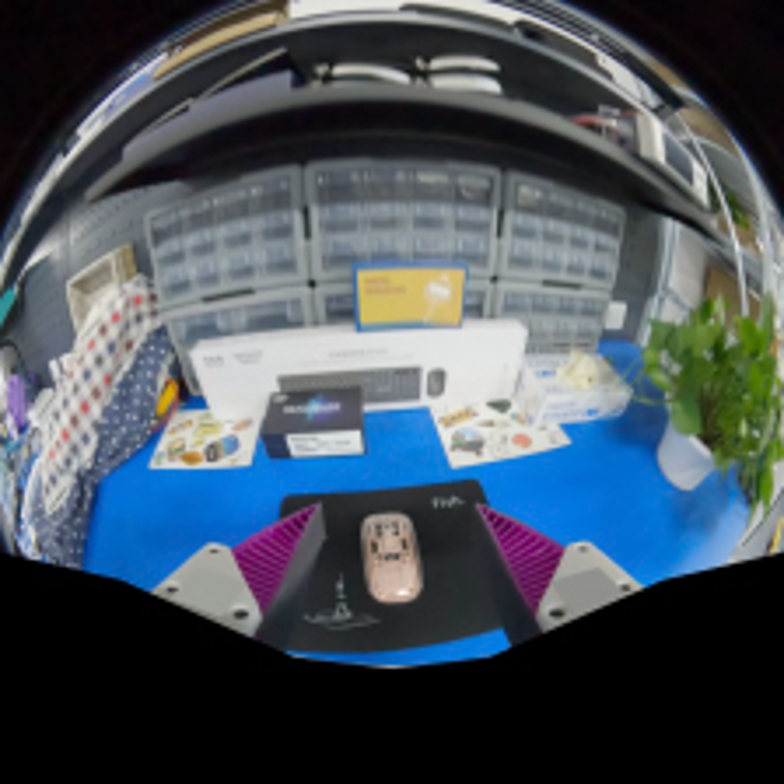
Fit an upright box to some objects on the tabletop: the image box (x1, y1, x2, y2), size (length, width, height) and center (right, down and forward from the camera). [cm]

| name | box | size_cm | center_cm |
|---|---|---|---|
| black box | [262, 388, 364, 458] | [14.2, 8.6, 5.6] | [-11.1, 5.3, 44.0] |

